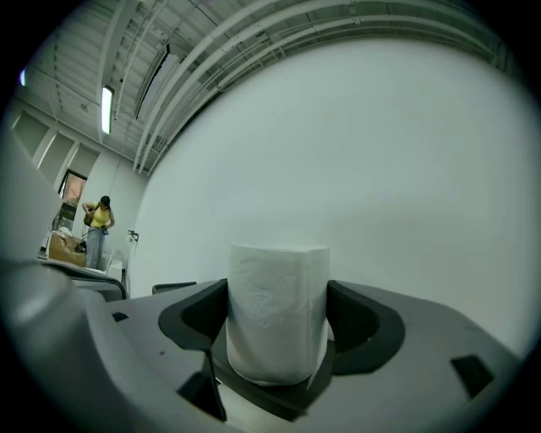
[INFO] depth excess of the surface at [175, 129] over the surface at [208, 325]: 126 cm
[INFO] depth excess of the surface at [175, 227] over the surface at [319, 218]: 24 cm
[INFO] depth excess of the surface at [368, 128] over the surface at [243, 267]: 6 cm
[INFO] range the surface at [319, 218] to the surface at [243, 267]: 11 cm
[INFO] camera depth of the surface at [379, 145]: 13 cm
[INFO] the surface at [208, 325] / the surface at [175, 227] distance: 44 cm
